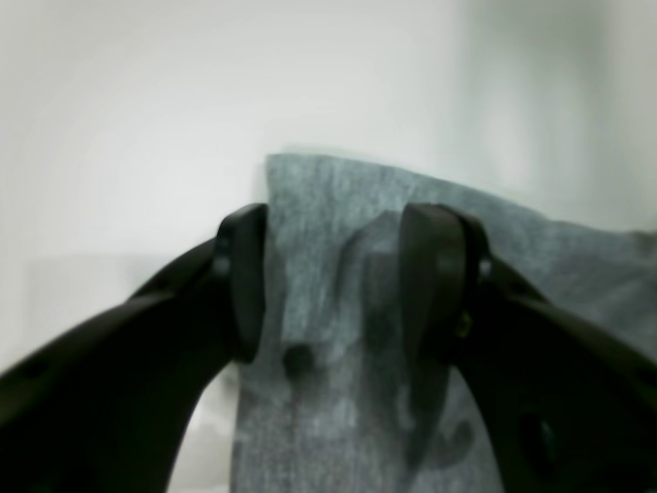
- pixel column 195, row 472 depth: 15.5 centimetres
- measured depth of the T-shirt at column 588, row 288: 13.8 centimetres
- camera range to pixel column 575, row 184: 15.0 centimetres
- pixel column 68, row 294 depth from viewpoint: 14.5 centimetres
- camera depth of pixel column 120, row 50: 13.9 centimetres
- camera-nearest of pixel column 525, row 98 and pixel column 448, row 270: Pixel column 448, row 270
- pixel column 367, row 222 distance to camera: 12.8 centimetres
